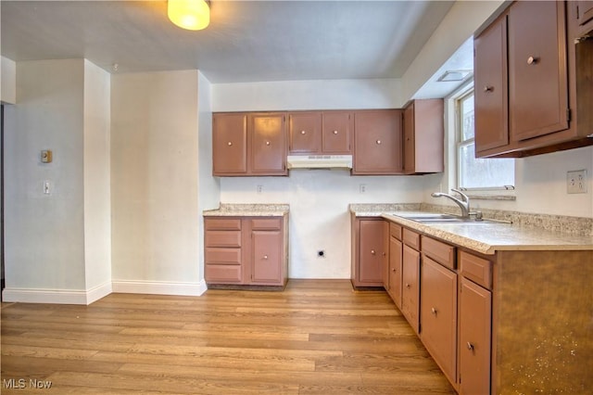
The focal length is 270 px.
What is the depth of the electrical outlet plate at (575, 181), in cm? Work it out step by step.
Edge pixels: (576, 170), (576, 193)
True size ~ 12.2 cm
Size in pixels = 193 - 170 = 23 px
Depth = focal length * true size / size in pixels = 270 * 12.2 / 23 = 143.2 cm
